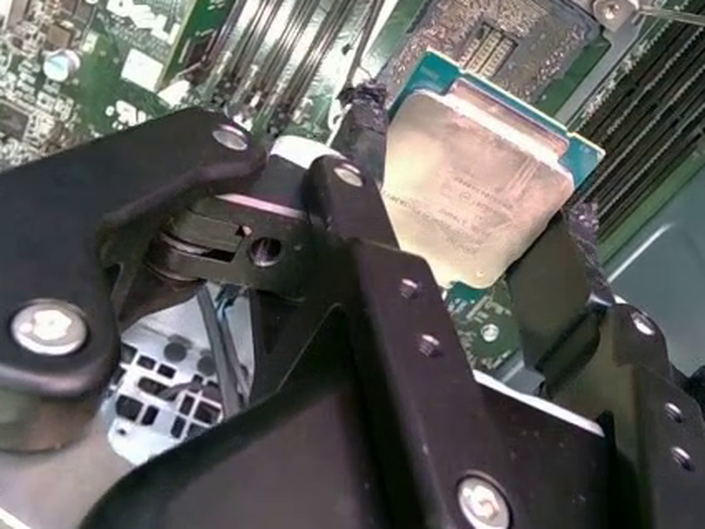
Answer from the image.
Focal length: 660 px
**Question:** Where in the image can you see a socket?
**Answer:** (521, 7)

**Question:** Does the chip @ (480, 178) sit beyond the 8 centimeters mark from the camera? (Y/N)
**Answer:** Y.

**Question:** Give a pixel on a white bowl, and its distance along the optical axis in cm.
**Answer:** I don't see a white bowl.

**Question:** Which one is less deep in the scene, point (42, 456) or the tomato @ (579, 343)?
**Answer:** There isn't a tomato in this view.

